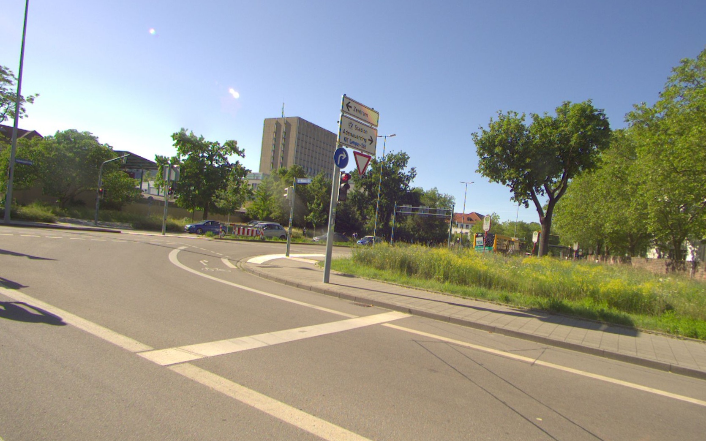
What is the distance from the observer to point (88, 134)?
1774 inches

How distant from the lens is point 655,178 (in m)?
31.4

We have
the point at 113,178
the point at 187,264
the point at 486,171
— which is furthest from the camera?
the point at 113,178

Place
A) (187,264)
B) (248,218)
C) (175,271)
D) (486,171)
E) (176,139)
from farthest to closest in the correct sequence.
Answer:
1. (248,218)
2. (176,139)
3. (486,171)
4. (187,264)
5. (175,271)

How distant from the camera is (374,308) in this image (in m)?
9.65

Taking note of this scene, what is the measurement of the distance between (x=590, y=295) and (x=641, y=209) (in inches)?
1268

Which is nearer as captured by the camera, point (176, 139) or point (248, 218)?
point (176, 139)

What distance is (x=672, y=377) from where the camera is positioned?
6.38 metres

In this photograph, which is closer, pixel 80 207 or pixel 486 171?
pixel 486 171

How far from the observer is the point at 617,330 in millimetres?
9190

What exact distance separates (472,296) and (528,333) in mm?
3718

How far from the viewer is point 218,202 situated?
169 ft

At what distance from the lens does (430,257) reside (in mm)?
14744

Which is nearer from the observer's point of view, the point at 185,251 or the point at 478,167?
the point at 185,251

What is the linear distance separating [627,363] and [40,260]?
43.5 feet

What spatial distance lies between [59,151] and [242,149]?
21075 millimetres

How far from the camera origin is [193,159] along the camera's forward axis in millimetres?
51789

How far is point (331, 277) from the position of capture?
1374 centimetres

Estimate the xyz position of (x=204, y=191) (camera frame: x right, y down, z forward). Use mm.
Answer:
(-17770, -3270, 51312)

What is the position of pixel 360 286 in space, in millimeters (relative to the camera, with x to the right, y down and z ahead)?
(218, 1887, 12236)

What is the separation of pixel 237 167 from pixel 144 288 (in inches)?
1934

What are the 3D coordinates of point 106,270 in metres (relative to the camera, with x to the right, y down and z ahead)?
(-6.09, 1.20, 10.58)

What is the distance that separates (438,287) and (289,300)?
5.17m
